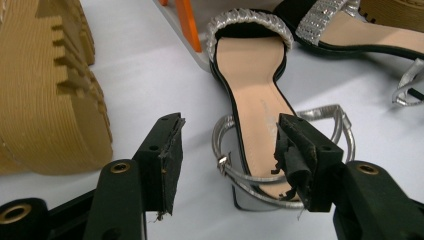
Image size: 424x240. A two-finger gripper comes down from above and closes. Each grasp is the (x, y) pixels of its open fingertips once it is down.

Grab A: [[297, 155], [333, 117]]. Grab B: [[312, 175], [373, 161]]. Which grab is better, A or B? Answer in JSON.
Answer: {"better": "A", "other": "slips"}

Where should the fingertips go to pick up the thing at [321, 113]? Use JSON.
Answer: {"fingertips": [[306, 149], [331, 125]]}

